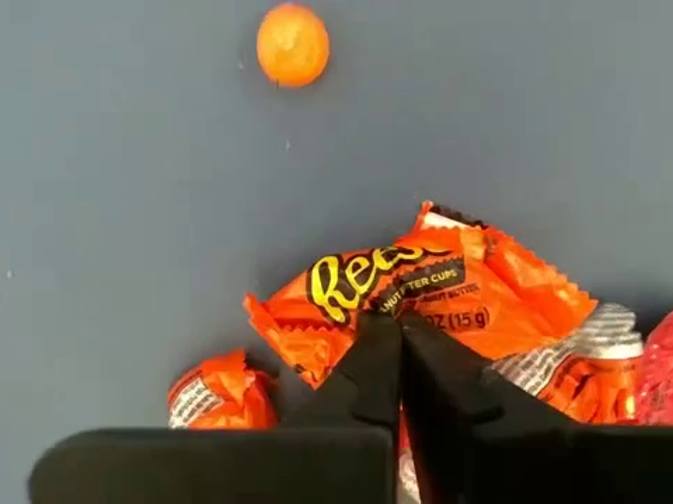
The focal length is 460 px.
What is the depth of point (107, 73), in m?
0.090
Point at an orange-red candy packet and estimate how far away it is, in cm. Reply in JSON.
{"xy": [216, 396], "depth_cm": 11.5}
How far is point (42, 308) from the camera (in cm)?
11.0
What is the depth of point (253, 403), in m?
0.116
